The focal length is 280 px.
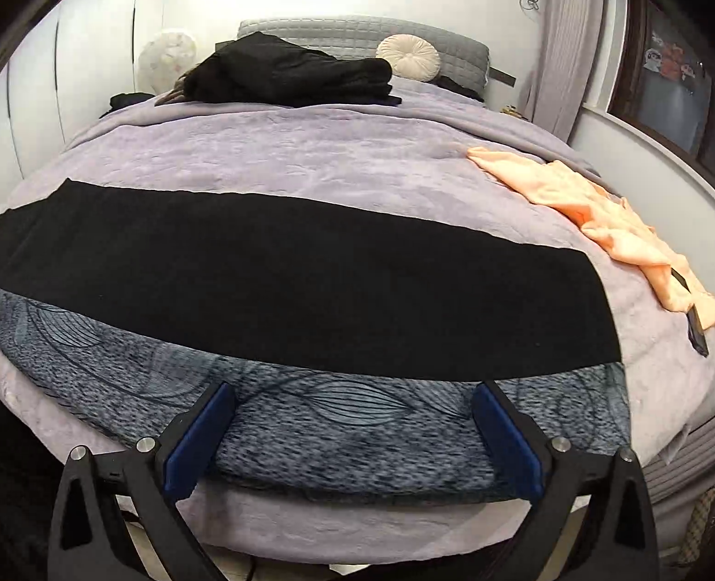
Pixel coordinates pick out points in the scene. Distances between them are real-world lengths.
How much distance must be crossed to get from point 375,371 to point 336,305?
0.109 ft

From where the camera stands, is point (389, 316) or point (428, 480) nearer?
point (428, 480)

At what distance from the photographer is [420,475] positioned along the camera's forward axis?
0.08m

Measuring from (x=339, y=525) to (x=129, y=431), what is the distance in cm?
8.4

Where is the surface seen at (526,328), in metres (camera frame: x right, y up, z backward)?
(0.085, -0.018, -0.123)

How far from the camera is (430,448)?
87mm

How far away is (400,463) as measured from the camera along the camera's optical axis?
0.08 m

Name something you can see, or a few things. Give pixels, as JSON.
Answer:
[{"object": "lilac bedspread", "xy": [315, 151]}, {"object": "orange garment", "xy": [599, 206]}]

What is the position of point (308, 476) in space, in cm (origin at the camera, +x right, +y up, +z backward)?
(-1.6, -6.0, -7.7)

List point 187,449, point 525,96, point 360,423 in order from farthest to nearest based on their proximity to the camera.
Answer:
point 525,96
point 360,423
point 187,449

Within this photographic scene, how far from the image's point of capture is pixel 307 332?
111 mm

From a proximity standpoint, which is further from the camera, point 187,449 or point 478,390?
point 478,390

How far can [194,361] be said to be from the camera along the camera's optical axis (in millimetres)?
96

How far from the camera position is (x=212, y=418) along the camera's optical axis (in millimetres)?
76

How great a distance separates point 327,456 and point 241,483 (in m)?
0.03

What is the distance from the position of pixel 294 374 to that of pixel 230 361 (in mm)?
26

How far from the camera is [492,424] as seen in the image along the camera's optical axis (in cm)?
8.3

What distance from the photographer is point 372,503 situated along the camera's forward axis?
0.246ft
